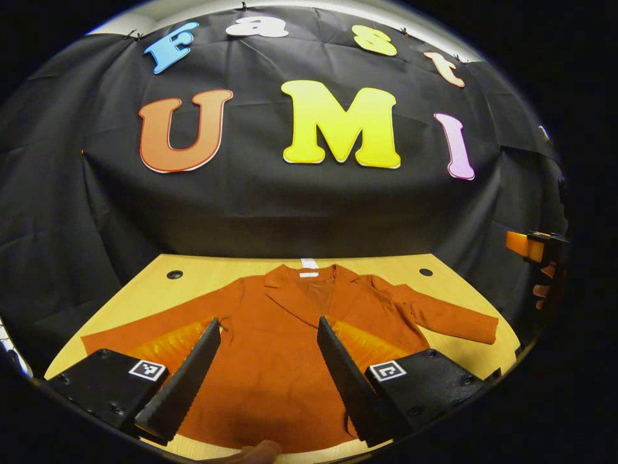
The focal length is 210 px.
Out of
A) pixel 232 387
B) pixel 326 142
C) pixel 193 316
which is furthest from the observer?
pixel 326 142

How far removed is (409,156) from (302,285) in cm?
54.2

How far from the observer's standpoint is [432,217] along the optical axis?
2.061 ft

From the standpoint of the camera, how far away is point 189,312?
14.43 inches

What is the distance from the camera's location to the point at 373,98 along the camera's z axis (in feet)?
1.63

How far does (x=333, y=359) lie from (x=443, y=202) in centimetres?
71.5

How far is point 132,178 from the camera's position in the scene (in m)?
0.45

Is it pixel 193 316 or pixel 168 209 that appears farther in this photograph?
pixel 168 209

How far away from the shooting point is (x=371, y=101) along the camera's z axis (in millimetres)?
497

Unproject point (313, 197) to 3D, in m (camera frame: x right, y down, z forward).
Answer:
(0.015, -0.107, 0.556)

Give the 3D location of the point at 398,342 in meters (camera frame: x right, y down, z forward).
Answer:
(0.182, 0.233, 0.315)

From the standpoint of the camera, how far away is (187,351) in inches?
3.03

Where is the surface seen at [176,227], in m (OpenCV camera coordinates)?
(-0.424, -0.020, 0.561)

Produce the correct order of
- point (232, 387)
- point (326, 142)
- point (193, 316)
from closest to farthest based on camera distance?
point (232, 387) < point (193, 316) < point (326, 142)

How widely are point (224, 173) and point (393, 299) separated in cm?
57.2

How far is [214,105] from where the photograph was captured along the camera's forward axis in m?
0.45

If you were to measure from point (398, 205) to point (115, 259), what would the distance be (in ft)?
3.43

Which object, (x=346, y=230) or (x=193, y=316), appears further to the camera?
(x=346, y=230)

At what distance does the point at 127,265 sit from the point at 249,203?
58.6 centimetres

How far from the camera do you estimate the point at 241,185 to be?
0.52 meters

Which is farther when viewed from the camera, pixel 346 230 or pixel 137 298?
pixel 346 230

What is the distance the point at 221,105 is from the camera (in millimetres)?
454

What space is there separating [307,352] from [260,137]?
0.58m
